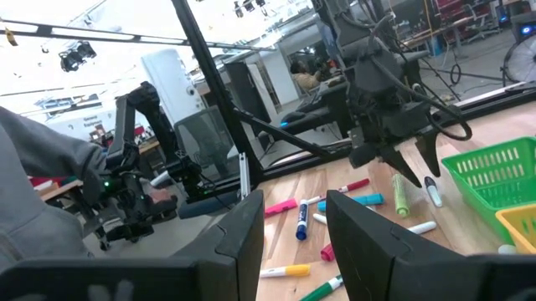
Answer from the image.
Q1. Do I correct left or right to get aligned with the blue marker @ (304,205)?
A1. Right.

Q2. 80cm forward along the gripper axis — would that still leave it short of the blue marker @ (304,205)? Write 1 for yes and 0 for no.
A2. 0

